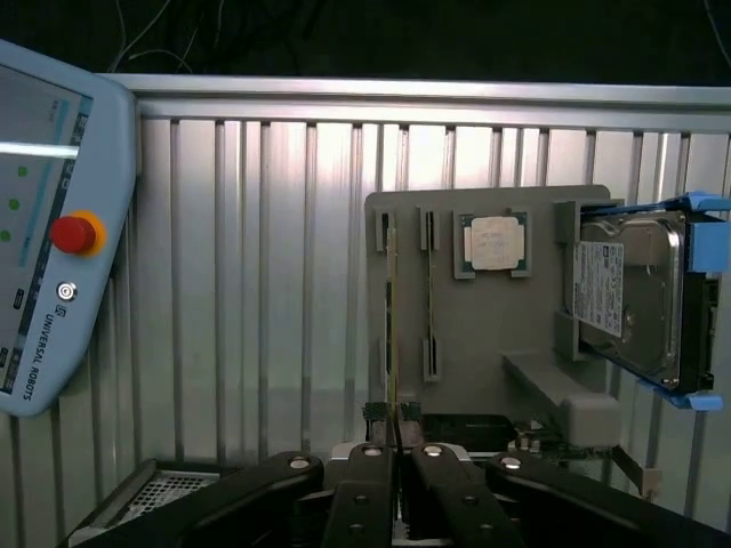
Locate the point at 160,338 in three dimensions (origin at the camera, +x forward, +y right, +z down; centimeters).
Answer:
(40.9, -18.6, 5.4)

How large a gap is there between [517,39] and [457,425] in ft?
3.767

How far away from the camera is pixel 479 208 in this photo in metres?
0.381

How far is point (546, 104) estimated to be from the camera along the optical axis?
1.252 ft

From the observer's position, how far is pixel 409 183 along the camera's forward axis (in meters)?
0.389

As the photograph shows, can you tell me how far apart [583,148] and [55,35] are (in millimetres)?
1440

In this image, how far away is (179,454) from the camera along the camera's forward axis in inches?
16.58

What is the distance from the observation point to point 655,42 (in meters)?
1.160

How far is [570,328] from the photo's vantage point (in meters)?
0.360

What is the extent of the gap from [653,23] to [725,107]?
104.4 cm

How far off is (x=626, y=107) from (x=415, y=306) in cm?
24.9

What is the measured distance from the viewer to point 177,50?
1206 millimetres

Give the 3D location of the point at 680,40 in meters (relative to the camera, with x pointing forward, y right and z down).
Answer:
(1.159, 0.823, -0.623)

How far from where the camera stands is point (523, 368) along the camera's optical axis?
356 millimetres

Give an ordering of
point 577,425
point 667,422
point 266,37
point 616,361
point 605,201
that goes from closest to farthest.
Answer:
point 577,425 < point 616,361 < point 605,201 < point 667,422 < point 266,37

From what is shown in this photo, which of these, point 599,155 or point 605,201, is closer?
point 605,201

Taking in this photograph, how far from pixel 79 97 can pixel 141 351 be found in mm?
220

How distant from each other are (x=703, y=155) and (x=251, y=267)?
402mm

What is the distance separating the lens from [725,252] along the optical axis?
0.757 ft

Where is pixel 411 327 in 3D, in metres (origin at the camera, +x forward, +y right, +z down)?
(0.391, 0.041, 0.041)

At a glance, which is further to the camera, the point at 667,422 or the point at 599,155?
the point at 667,422

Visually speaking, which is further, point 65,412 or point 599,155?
point 65,412

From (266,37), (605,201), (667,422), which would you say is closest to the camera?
(605,201)
